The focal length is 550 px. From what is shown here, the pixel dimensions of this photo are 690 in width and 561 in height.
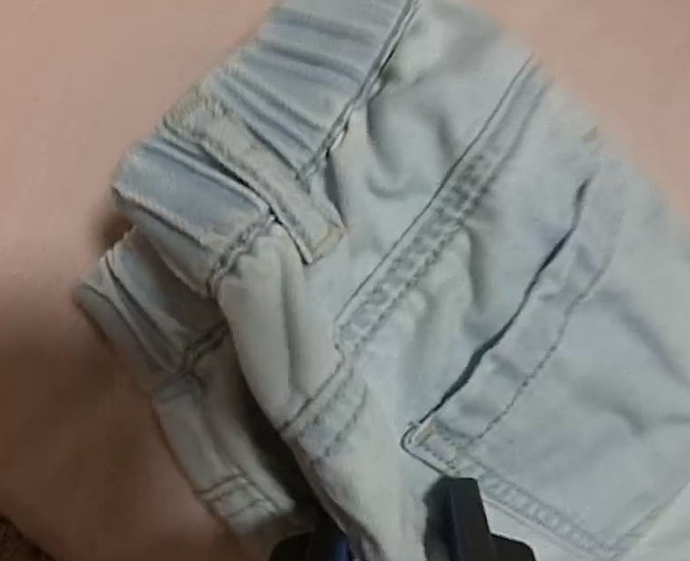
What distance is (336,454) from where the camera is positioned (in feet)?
0.32

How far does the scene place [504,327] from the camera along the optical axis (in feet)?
0.49

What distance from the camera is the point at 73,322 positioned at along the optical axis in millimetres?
121

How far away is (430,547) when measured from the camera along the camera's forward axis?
0.10 meters

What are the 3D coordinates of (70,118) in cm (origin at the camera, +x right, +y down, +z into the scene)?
(-7.8, -4.8, 13.8)

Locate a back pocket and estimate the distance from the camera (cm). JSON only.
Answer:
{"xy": [583, 391], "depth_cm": 15.9}

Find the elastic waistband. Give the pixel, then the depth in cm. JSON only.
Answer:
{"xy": [297, 70], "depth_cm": 13.6}

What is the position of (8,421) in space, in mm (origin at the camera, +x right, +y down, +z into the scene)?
(-78, 29, 106)

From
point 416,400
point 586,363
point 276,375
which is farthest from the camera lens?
point 586,363

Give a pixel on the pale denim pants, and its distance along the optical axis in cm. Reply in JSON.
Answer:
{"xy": [475, 327], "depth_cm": 14.5}

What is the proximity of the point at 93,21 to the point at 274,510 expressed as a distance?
15.6 centimetres

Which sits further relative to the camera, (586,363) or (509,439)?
(586,363)

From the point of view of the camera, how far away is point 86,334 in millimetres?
121

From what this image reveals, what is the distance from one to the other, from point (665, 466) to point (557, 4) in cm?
26.5

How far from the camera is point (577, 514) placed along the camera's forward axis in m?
0.15

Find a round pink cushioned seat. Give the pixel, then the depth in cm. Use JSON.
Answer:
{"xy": [2, 70], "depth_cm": 13.3}

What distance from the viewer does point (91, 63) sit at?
0.15 metres

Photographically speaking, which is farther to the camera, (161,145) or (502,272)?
(502,272)

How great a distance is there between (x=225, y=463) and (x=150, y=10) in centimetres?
14.6

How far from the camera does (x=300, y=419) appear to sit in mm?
99

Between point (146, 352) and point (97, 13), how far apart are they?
0.381 ft
